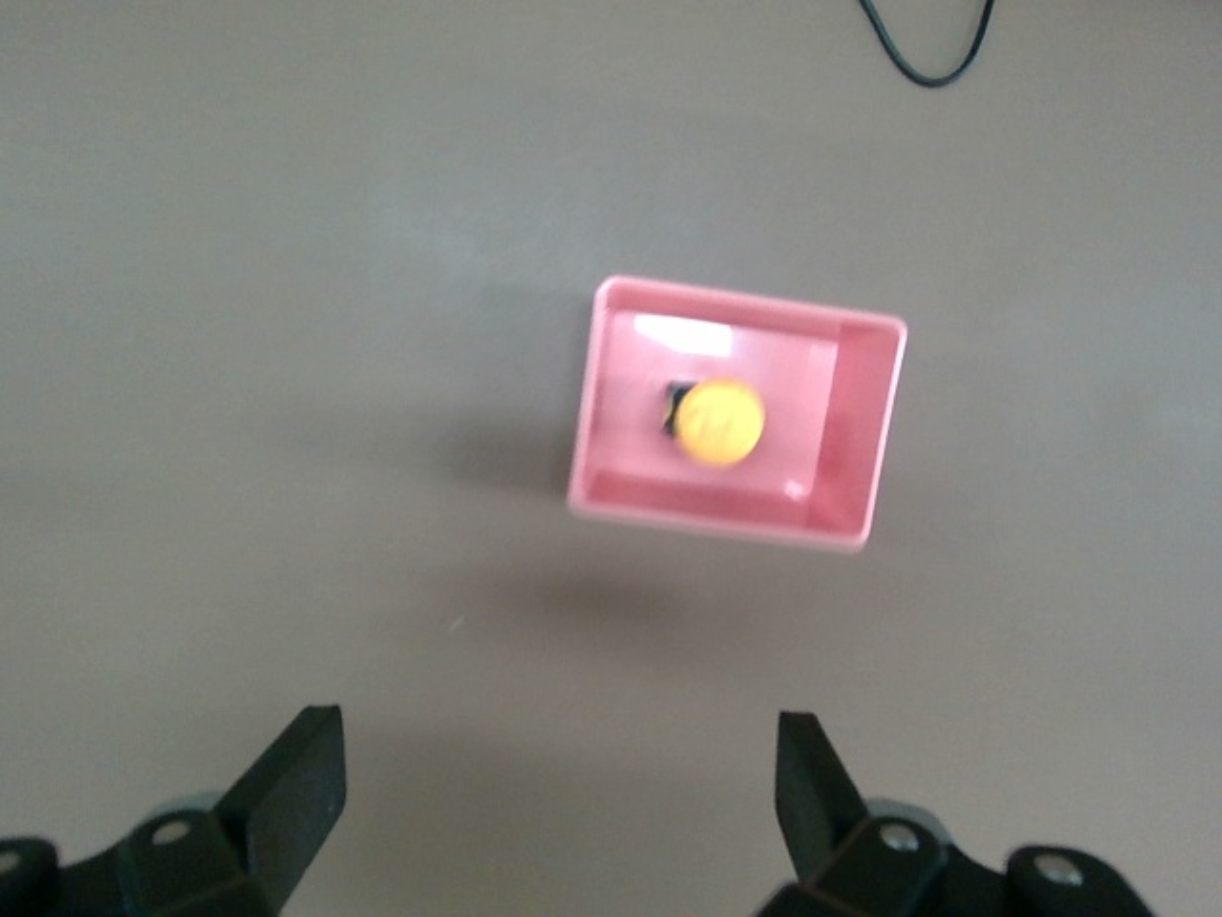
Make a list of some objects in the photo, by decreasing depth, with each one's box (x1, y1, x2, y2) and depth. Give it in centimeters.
1. pink plastic bin: [569, 277, 907, 550]; 41.7 cm
2. yellow round object: [674, 378, 766, 466]; 32.8 cm

